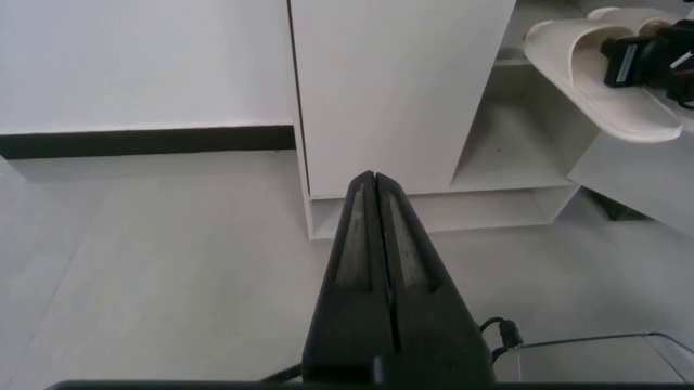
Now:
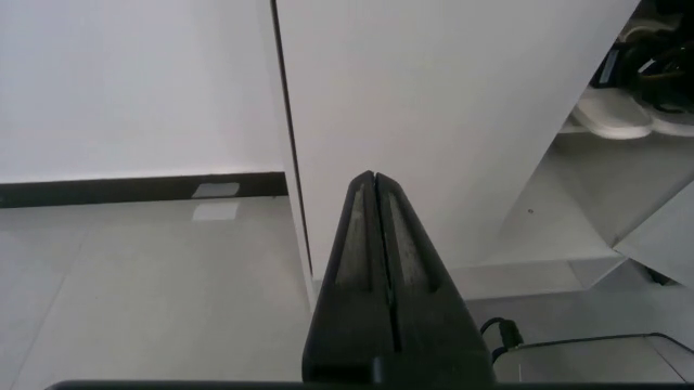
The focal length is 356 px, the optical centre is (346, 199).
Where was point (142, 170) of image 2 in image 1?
[160, 123]
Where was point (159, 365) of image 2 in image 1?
[178, 278]
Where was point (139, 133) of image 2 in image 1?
[159, 87]
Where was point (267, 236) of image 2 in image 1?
[269, 181]
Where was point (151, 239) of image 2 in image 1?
[168, 183]
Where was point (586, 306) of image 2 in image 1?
[548, 236]
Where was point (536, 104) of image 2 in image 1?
[478, 27]
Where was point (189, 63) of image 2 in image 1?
[204, 20]
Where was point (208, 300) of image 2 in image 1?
[219, 230]
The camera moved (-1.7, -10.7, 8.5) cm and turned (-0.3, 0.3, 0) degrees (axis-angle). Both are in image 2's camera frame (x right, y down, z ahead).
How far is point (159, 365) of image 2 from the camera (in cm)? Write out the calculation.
In image 1: (178, 278)
Lens distortion: small
Without the rotation = (178, 278) rotated by (0.3, -0.3, 0) degrees = (176, 276)
Disparity in y = 276 − 365 = -89 px
Pixels from centre = 276 − 199 = 77 px
Depth = (focal length × move down − pixels from centre × move ahead) ÷ disparity = (356 × (-10.7) − 77 × 8.5) ÷ (-89) = (-3809.2 − 654.5) ÷ (-89) = -4463.7 ÷ (-89) = 50.2 cm
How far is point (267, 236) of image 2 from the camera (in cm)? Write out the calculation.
In image 1: (269, 181)
Lens distortion: small
Without the rotation = (269, 181) rotated by (0.3, -0.3, 0) degrees = (267, 179)
Disparity in y = 179 − 236 = -57 px
Pixels from centre = 179 − 199 = -20 px
Depth = (focal length × move down − pixels from centre × move ahead) ÷ disparity = (356 × (-10.7) − (-20) × 8.5) ÷ (-57) = (-3809.2 − (-170)) ÷ (-57) = -3639.2 ÷ (-57) = 63.8 cm
